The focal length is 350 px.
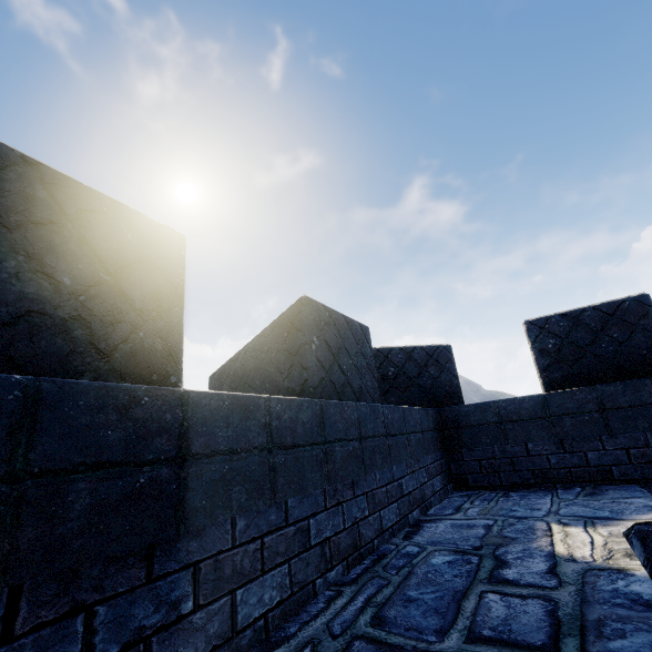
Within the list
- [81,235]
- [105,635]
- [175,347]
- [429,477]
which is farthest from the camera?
[429,477]

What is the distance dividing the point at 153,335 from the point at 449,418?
4.03 meters

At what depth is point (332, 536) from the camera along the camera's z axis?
2.12 m

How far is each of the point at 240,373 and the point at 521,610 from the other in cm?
253

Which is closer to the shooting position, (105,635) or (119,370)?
(105,635)

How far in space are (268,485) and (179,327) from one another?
925 mm

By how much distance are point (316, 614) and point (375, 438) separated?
1.39 m

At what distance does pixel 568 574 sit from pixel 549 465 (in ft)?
8.73

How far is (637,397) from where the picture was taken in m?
3.75

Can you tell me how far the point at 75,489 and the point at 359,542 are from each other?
72.9 inches

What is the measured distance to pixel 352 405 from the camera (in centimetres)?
273

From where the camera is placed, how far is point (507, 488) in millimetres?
4207

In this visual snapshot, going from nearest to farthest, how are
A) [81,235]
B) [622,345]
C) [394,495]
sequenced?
[81,235] → [394,495] → [622,345]

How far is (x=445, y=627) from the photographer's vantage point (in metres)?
1.44

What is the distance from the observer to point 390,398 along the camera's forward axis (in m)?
5.03

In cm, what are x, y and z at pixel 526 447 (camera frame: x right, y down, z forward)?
(237, 144, 419)

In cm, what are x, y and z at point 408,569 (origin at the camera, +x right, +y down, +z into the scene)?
(48, 142, 210)

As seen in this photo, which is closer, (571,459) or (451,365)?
(571,459)

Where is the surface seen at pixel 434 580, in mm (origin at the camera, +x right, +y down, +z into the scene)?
(575, 1350, 1901)

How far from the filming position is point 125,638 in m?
1.11

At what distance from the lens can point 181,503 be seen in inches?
53.4

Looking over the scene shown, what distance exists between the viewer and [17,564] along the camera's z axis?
3.07 feet

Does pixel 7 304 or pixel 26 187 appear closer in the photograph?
pixel 7 304
